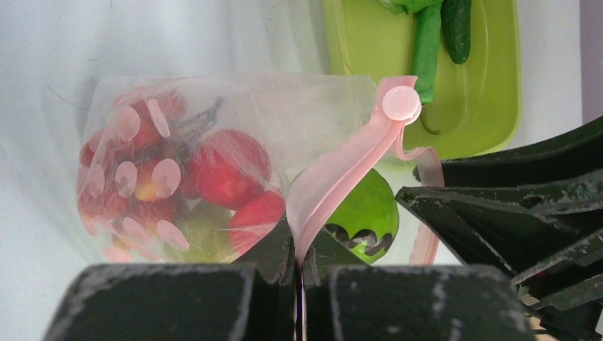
camera-to-surface at (393, 63) distance: 17.5 inches.
camera depth of the surface at (500, 54): 17.5 inches.
depth to the surface at (495, 33): 17.5 inches.
range to the surface at (587, 201): 5.0 inches.
depth at the surface at (523, 276): 6.4 inches.
